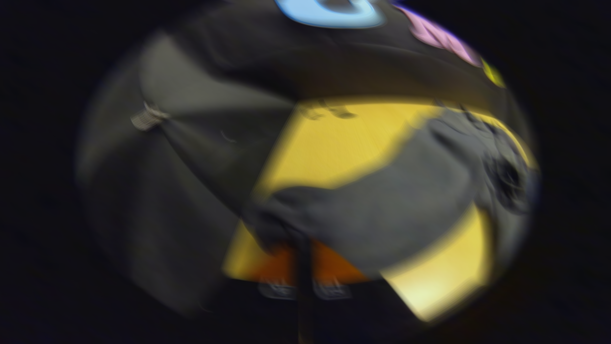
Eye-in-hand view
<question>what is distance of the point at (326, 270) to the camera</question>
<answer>0.088 meters</answer>
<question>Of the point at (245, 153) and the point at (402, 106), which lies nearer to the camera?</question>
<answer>The point at (402, 106)</answer>
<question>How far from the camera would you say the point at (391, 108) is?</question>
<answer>0.384 meters</answer>
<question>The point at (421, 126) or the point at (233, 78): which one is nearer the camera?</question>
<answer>The point at (421, 126)</answer>
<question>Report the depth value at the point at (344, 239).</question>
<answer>0.136 meters</answer>
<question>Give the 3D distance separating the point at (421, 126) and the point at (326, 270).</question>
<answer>0.367 meters</answer>
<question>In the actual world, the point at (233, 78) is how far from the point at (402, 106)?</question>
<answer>0.581 meters</answer>
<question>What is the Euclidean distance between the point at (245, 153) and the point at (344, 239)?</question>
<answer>0.502 meters</answer>
